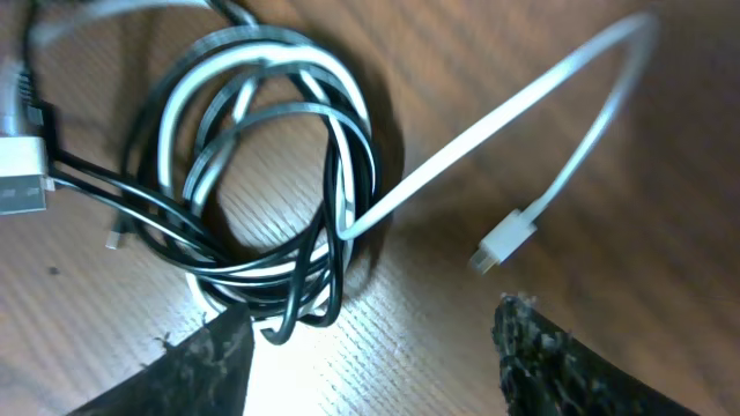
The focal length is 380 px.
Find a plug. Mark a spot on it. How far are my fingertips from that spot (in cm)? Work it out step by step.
Where the fingertips would meet: at (365, 344), depth ≈ 9.5 cm
Plug: at (515, 229), depth ≈ 13.3 cm
Ahead = object depth - fingertip depth = 13.3 - 9.5 = 3.8 cm
Right of the fingertips ≈ 5.3 cm
Down from the fingertips ≈ -2.7 cm
Straight-line distance = √(ahead² + right² + down²) = √(3.8² + 5.3² + (-2.7)²) = 7.1 cm
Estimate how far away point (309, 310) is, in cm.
14.2
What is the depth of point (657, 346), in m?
0.126
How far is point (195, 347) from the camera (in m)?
0.072
